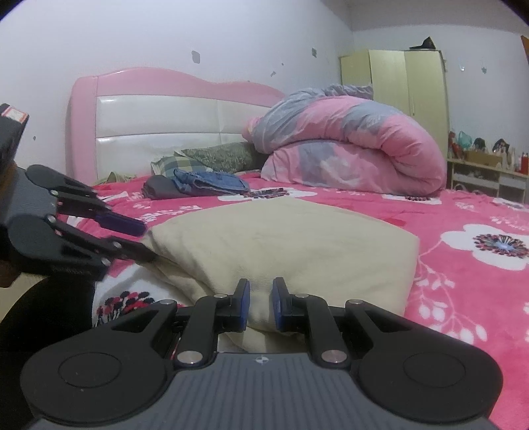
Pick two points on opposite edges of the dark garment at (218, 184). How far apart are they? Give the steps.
Actual size: about 21.9 cm
Edges: (173, 181), (249, 187)
Size in the image = sqrt((249 - 173)^2 + (187 - 181)^2) = 76 px
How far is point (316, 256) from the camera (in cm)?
18.3
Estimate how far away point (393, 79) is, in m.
1.68
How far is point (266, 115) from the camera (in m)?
0.98
